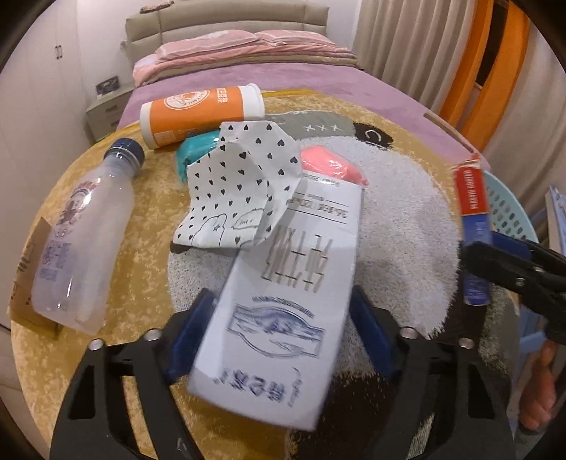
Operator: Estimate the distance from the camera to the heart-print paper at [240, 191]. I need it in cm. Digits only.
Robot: 10.8
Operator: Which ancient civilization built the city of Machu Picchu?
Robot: Machu Picchu was built by the Inca civilization.
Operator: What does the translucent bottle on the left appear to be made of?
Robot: Clear plastic
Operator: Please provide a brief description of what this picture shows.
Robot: Black gripper fingers are positioned around a white and orange package on a cluttered speckled surface, with a bottle, an orange cylindrical container and a bed in the background.
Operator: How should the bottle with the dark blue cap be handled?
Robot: It should be grasped gently around its body and kept steady, without squeezing it hard.
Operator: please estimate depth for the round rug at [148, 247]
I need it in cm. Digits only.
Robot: 13.2
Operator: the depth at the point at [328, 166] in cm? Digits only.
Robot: 14.9
